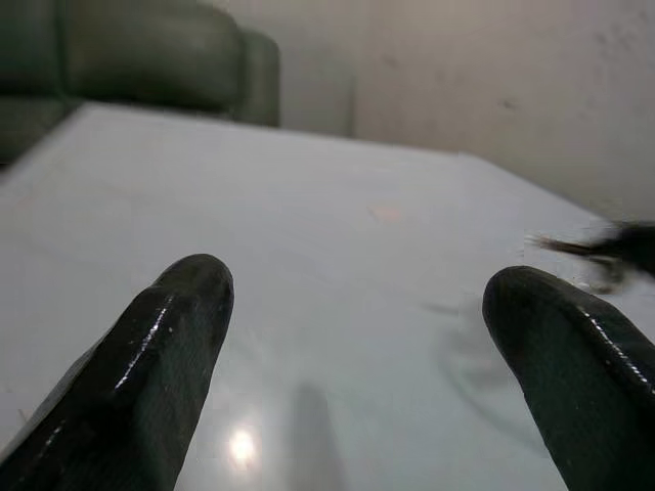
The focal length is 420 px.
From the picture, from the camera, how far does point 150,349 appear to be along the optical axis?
0.204 ft

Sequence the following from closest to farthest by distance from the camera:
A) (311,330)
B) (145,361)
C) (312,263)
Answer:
(145,361) < (311,330) < (312,263)

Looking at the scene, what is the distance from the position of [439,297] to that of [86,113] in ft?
2.766

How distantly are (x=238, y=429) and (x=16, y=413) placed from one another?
0.317 ft

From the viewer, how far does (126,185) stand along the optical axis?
42.9 centimetres

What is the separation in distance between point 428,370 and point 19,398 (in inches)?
8.39

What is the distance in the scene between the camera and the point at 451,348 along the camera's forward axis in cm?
27.9

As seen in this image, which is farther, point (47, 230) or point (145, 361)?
point (47, 230)

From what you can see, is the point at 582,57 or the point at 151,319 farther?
the point at 582,57

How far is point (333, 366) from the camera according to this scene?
24.4cm

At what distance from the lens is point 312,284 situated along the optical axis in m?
0.321

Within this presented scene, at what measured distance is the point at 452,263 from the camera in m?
0.399

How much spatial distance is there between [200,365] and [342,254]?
0.985 feet

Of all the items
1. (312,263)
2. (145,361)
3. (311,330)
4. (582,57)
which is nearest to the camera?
(145,361)

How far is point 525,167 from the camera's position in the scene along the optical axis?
922mm

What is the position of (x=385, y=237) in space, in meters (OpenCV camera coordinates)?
(0.054, -0.005, 0.428)

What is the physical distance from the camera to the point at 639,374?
6.0 centimetres

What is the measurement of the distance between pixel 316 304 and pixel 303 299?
11 millimetres

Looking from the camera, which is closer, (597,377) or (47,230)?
(597,377)

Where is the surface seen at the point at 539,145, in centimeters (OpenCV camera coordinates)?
(45.0, -21.1, 89.7)

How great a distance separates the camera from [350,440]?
200mm

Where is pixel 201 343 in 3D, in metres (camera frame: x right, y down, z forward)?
(-0.025, 0.019, 0.079)

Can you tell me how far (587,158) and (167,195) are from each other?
0.821 meters
